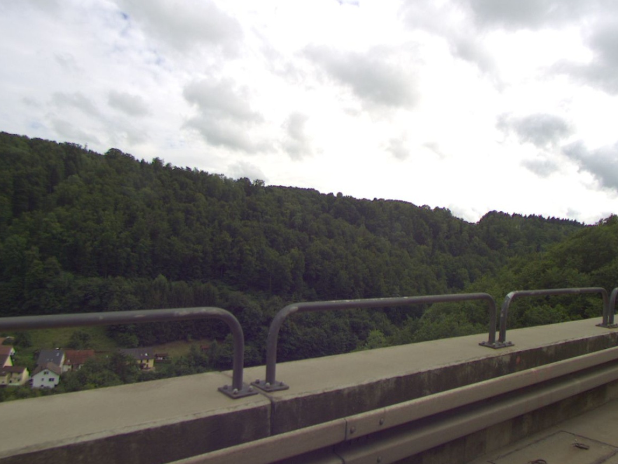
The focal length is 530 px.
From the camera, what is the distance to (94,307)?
6.62ft

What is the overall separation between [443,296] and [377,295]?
0.62 metres

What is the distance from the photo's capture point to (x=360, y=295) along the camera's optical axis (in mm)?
3037

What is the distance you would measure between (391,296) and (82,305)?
5.99ft

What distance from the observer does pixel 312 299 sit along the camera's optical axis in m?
2.82

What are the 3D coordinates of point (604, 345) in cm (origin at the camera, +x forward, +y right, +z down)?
(517, 284, 107)

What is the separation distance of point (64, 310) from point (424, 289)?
213 cm

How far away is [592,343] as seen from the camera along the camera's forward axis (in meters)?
5.02

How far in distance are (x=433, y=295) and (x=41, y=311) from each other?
2.36 meters

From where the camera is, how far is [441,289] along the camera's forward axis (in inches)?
135

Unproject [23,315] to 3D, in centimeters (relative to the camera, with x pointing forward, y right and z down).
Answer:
(184, -100, 29)

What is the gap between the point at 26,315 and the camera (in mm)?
1848

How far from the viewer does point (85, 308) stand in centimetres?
198

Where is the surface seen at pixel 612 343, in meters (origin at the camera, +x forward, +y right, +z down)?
(5.31, 2.99, 1.07)

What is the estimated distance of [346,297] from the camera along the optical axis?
297 cm

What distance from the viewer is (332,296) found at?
112 inches
